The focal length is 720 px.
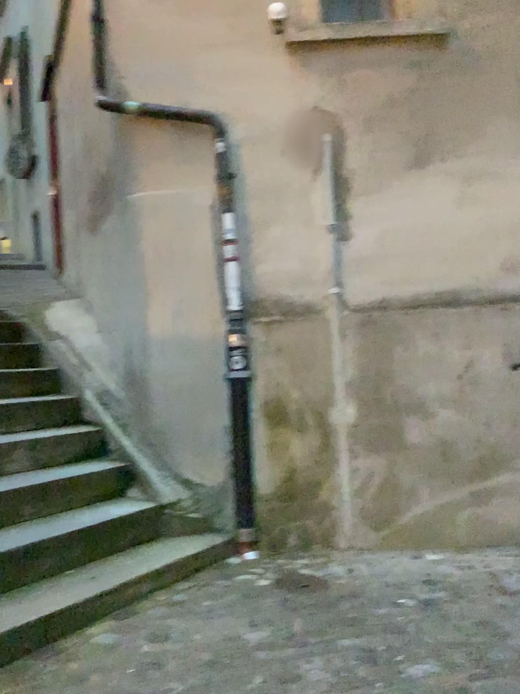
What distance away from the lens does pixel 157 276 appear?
4.06m

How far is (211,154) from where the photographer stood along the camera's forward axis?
4.14 m

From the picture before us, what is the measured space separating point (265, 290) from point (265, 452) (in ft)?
2.97

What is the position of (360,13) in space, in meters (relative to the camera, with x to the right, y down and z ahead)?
(0.60, -2.02, 4.37)

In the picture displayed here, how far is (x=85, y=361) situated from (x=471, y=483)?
2523mm

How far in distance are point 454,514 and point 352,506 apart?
545 millimetres

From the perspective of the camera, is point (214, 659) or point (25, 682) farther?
point (214, 659)

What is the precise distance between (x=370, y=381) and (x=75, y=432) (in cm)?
178

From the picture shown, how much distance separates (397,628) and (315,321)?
175 centimetres

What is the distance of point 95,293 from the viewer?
15.6 ft

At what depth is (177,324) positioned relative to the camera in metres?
4.02

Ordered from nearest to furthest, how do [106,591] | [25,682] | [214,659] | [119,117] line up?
[25,682] < [214,659] < [106,591] < [119,117]

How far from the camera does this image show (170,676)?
2.46 metres

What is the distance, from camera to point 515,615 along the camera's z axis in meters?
2.90

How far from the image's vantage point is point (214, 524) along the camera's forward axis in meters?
3.86

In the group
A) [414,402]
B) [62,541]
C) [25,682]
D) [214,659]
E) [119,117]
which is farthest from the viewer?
[119,117]

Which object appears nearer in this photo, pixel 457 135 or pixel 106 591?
pixel 106 591

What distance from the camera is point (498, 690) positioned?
2.32m

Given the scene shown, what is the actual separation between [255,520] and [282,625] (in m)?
1.02

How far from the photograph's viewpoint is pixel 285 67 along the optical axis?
4160 millimetres

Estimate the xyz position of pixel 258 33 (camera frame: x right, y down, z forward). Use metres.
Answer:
(-0.01, -1.80, 4.15)

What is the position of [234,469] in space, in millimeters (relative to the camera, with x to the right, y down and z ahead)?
(-137, 664, 3878)

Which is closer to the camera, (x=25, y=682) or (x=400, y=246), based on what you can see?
(x=25, y=682)
